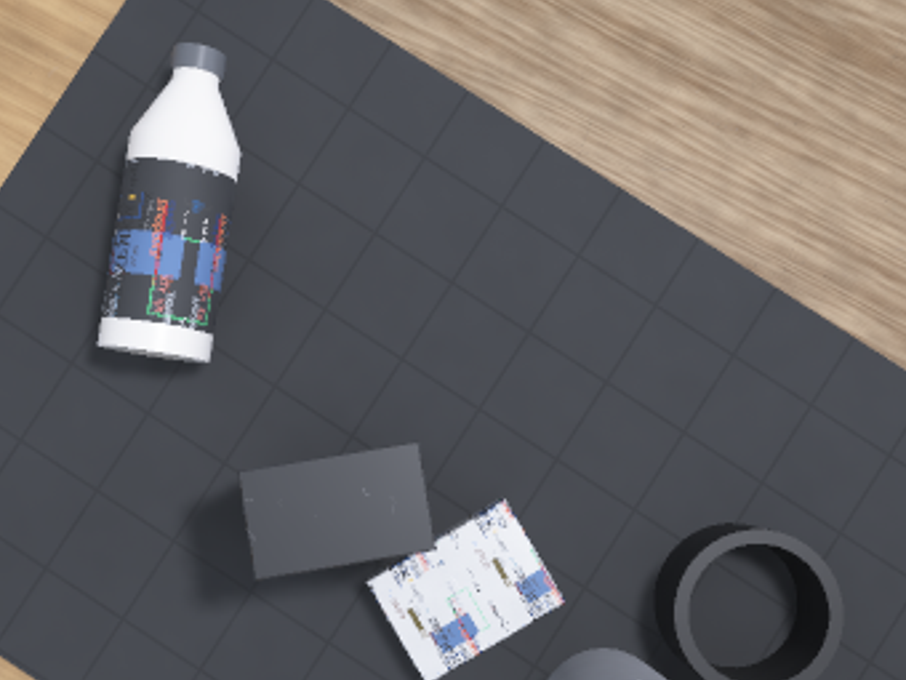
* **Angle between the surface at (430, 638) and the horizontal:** 0 degrees
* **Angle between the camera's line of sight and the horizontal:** 84 degrees
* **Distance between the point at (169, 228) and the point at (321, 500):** 18.0 cm
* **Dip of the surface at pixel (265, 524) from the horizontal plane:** 0 degrees
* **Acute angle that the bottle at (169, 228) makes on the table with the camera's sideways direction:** 82 degrees
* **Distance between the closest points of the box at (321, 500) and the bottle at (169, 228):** 6.7 cm
